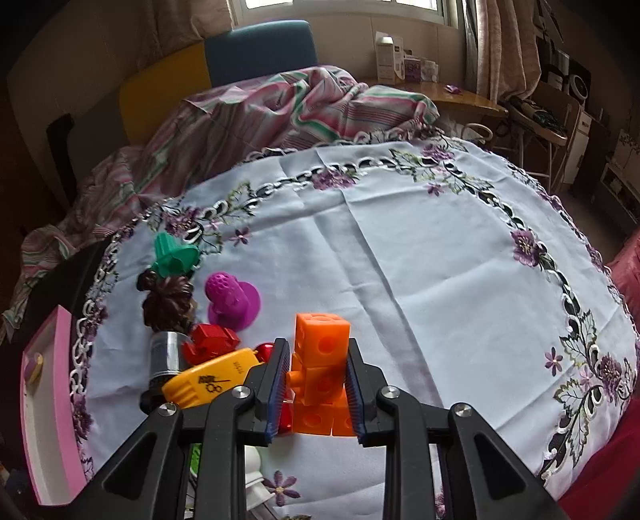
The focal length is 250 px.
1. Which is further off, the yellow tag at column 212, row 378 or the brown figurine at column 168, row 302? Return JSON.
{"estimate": "brown figurine"}
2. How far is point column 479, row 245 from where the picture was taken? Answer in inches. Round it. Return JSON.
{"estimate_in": 9}
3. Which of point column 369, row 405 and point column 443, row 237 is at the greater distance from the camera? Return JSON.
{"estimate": "point column 443, row 237"}
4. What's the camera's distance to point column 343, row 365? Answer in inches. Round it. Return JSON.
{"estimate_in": 4}
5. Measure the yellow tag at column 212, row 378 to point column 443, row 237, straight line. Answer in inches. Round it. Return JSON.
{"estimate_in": 10}
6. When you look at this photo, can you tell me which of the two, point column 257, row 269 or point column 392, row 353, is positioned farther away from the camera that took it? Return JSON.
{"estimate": "point column 257, row 269"}
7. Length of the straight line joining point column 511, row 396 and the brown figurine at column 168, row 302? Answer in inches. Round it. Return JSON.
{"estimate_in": 12}
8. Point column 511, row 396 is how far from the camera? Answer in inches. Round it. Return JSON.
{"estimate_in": 5}
